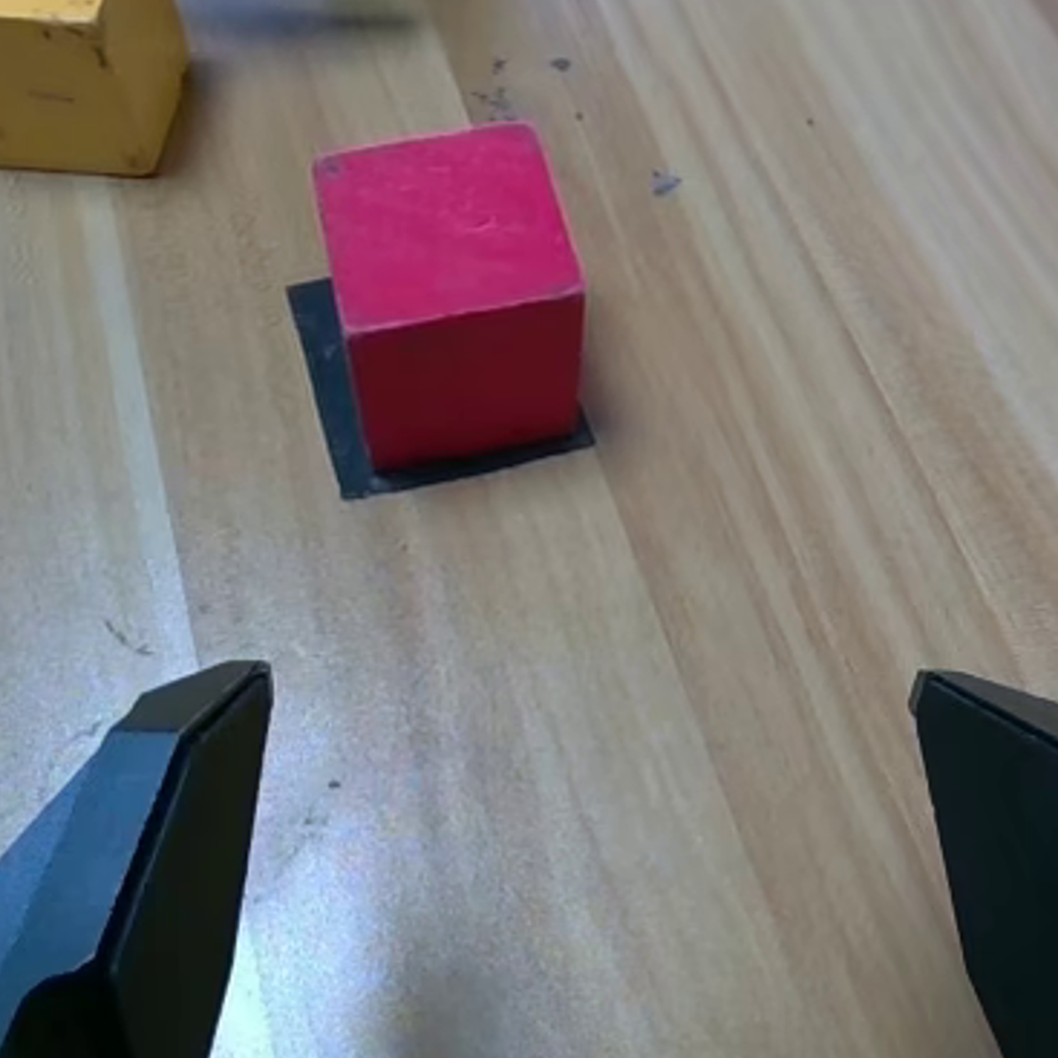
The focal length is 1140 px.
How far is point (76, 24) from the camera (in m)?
0.218
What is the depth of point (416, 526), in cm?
21.4
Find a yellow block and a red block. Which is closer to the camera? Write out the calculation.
Yellow block: pixel (56, 59), depth ≈ 22.5 cm
Red block: pixel (451, 260), depth ≈ 19.0 cm
Comparison: 19.0 < 22.5
Closer to the camera: red block
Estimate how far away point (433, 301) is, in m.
0.186
